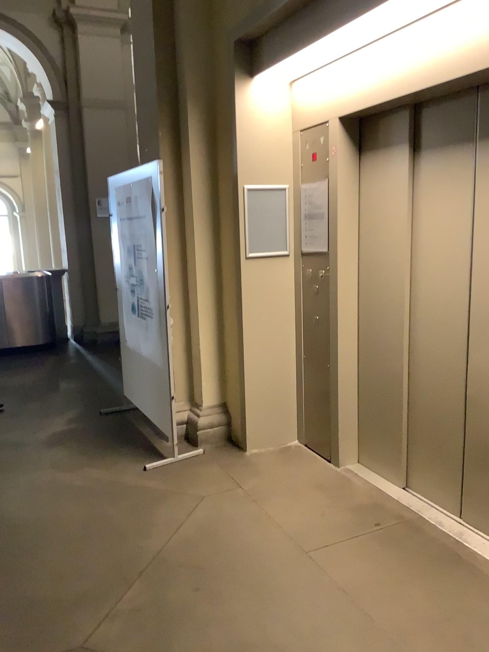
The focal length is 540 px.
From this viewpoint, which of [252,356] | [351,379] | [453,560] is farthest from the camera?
[252,356]

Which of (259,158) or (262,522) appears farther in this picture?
(259,158)

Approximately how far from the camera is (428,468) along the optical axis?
2.96m

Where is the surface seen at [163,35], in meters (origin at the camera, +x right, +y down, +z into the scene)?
(-0.55, -1.91, 3.60)

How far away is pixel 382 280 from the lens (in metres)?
3.11

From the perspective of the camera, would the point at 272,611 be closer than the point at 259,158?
Yes

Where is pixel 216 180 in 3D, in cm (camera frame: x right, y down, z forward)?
(-20, -98, 370)

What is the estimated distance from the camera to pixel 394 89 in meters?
2.57

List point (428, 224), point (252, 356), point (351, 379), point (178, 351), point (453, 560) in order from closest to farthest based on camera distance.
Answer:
point (453, 560) < point (428, 224) < point (351, 379) < point (252, 356) < point (178, 351)

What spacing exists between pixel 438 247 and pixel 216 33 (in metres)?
2.02

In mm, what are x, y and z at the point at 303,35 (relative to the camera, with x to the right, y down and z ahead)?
(295, -1480, 2783)

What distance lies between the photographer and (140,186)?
3.67 m

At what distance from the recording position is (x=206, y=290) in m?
3.87

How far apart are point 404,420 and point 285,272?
1.24 metres

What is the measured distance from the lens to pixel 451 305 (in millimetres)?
2686

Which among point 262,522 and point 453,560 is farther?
point 262,522

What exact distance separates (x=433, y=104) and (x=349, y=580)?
7.35 ft

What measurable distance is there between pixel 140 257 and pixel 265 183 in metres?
1.01

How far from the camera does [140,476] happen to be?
133 inches

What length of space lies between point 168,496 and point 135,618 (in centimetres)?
98

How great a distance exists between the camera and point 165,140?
12.3 ft

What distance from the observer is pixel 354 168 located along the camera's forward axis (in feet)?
10.3

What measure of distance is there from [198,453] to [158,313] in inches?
39.9
